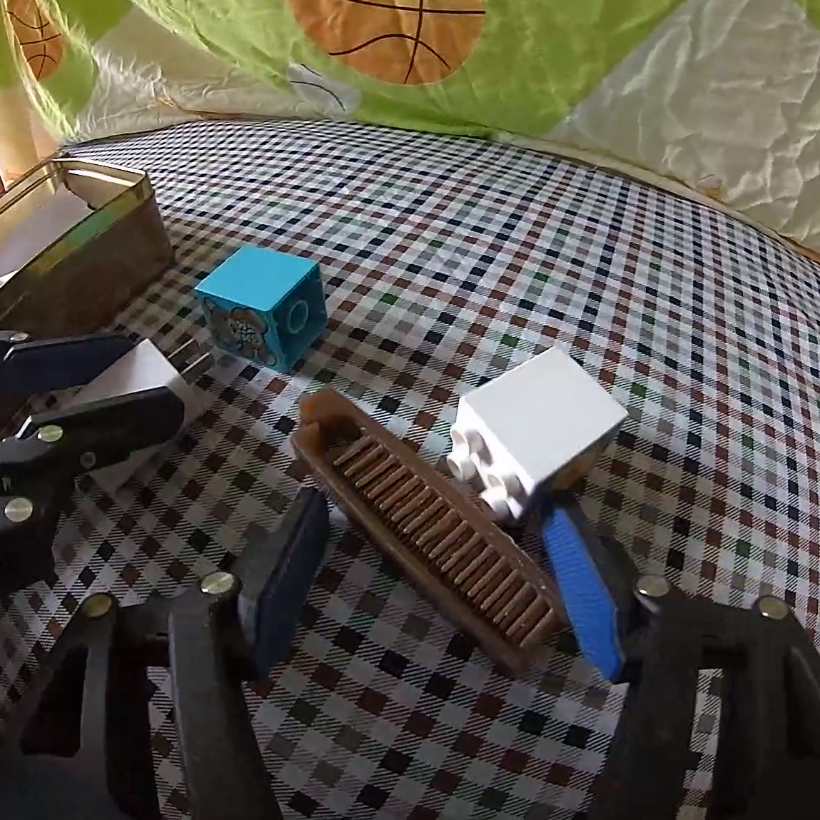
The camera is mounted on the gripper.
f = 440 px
The brown comb near x=449, y=547 measures 1.0in across.
Out of the brown comb near x=449, y=547 and the blue picture cube near x=262, y=302, closest to the camera is the brown comb.
